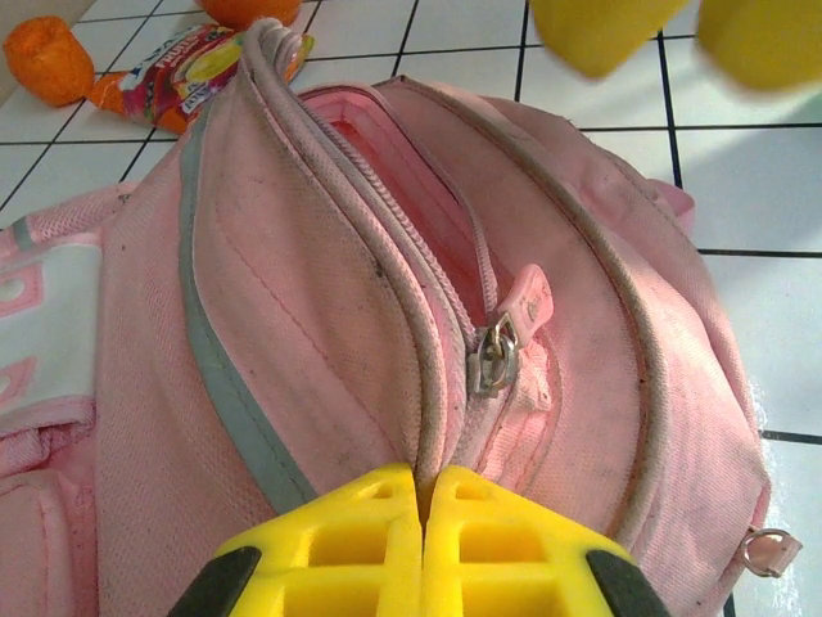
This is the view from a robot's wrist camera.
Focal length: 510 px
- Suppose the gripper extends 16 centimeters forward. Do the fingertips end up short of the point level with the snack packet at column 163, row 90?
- Yes
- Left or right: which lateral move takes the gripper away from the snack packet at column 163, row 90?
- Right
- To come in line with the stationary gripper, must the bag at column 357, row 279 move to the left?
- No
